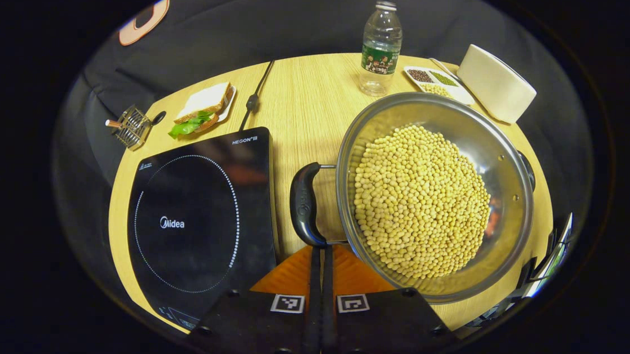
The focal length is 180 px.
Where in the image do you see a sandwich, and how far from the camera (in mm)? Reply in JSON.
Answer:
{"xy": [202, 108], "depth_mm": 253}

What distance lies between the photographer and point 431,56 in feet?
1.205

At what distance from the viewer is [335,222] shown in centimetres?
19.1

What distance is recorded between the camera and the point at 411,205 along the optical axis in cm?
17.6

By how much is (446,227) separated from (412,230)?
5.0 centimetres

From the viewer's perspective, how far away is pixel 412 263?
0.146 meters

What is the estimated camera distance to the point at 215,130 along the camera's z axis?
0.911ft

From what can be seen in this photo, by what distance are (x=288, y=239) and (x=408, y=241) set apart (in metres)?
0.129

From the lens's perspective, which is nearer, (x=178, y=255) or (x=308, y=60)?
(x=178, y=255)

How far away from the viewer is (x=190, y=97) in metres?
0.292

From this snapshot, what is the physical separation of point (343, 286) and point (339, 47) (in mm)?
600

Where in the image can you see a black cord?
(255, 95)

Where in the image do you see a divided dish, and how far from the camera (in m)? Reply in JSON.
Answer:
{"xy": [438, 80], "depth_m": 0.279}

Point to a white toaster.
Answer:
(496,83)

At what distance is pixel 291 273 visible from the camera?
0.098 meters

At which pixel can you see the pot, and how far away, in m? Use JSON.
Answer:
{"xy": [438, 190], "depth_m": 0.183}

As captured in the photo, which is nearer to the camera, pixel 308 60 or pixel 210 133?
pixel 210 133

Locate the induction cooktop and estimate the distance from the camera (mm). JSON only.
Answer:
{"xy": [202, 218], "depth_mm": 157}

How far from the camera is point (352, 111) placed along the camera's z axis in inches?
10.66

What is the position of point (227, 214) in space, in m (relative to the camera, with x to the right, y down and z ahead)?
(-0.086, 0.042, 0.159)

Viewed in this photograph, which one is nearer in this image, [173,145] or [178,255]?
[178,255]

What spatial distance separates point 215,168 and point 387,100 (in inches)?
8.47

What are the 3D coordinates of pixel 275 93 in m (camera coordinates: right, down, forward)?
(-0.080, -0.185, 0.312)
